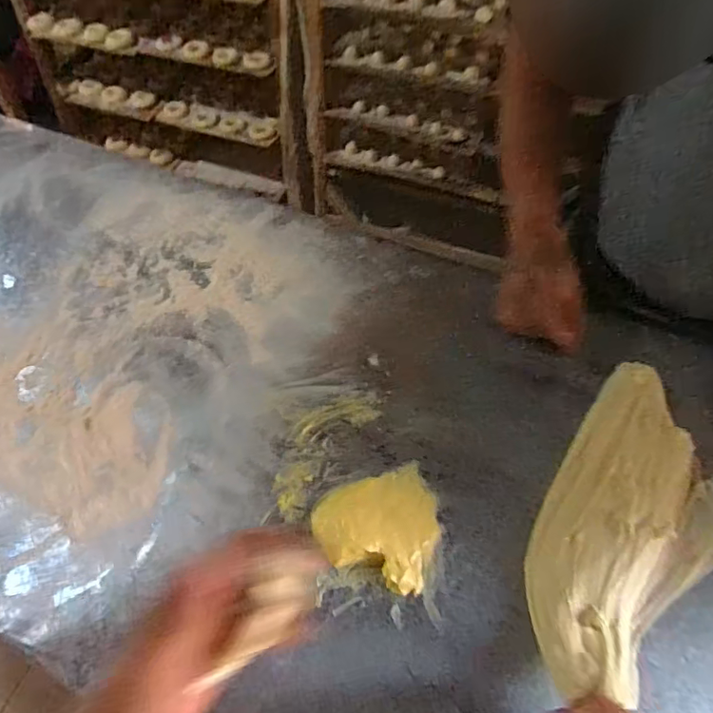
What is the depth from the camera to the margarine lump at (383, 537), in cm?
52.4
